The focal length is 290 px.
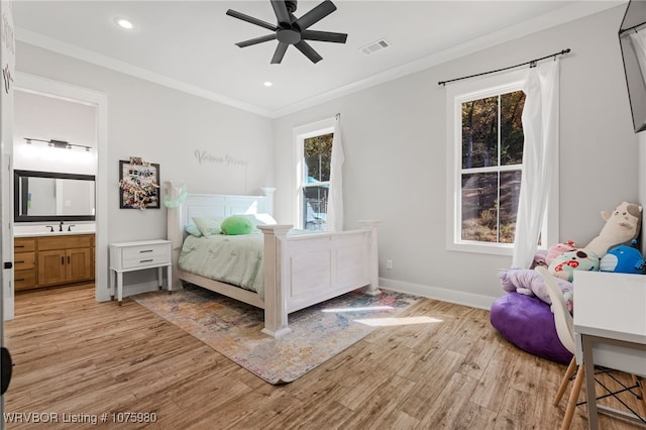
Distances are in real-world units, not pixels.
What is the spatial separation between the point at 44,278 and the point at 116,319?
6.73 feet

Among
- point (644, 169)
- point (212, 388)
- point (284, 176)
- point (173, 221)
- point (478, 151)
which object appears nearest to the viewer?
point (212, 388)

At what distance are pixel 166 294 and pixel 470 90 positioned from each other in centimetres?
435

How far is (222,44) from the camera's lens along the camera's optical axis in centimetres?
318

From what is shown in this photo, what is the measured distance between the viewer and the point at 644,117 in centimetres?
140

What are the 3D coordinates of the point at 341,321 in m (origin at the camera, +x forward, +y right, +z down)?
(2.75, 0.18, 1.00)

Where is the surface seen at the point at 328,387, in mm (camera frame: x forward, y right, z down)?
(1755, 33, 1036)

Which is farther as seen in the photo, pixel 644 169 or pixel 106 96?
pixel 106 96

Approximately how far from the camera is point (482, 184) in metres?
3.23

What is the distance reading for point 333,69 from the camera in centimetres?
373

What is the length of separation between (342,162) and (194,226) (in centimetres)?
226

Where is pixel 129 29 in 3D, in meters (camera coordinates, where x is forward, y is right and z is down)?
(2.91, -1.93, -1.85)

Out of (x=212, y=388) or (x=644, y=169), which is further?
(x=644, y=169)

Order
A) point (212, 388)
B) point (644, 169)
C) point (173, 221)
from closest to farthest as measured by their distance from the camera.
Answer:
point (212, 388) → point (644, 169) → point (173, 221)

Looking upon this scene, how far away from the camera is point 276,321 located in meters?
2.44

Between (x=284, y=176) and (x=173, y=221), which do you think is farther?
(x=284, y=176)

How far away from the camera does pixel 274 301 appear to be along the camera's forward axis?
2.46 m

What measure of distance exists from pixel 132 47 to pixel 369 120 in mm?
2920

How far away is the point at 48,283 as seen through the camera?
13.1 feet

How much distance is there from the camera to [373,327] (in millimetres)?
2613

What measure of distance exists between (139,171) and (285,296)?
2.66m

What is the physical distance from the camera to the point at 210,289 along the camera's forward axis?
11.0ft

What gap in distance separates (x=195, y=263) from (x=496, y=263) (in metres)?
3.41
